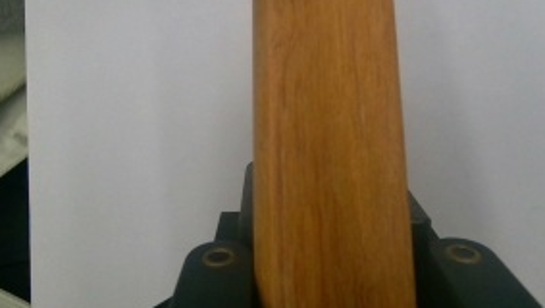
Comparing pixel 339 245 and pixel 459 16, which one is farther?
pixel 459 16

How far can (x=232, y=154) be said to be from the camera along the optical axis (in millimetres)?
229

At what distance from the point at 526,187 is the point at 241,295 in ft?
0.629

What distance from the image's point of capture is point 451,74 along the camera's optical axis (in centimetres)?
22.1

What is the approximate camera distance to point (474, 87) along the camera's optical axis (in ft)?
0.716

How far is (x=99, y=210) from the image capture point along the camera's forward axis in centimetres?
23.3

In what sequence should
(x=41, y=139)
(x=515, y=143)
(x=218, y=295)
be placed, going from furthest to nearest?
1. (x=41, y=139)
2. (x=515, y=143)
3. (x=218, y=295)

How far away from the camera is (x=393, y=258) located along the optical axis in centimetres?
7.0

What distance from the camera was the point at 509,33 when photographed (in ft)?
0.725

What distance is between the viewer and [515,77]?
216 mm

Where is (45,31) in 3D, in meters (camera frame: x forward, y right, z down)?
(0.258, -0.139, -0.075)

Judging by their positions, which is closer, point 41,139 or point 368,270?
point 368,270

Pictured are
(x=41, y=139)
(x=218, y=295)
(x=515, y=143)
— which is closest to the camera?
(x=218, y=295)

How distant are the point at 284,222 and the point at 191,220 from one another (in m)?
0.163

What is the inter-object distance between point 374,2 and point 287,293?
54 mm

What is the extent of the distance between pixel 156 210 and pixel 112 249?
0.104 ft

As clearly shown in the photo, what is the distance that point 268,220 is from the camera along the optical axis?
72mm

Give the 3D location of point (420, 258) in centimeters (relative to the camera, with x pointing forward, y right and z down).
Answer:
(7.9, 2.8, 2.0)

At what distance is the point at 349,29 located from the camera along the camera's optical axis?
0.251 feet

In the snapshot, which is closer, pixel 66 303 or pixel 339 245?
pixel 339 245

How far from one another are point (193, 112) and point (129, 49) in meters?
0.057

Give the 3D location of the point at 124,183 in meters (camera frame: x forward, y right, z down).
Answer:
(0.234, -0.082, 0.017)
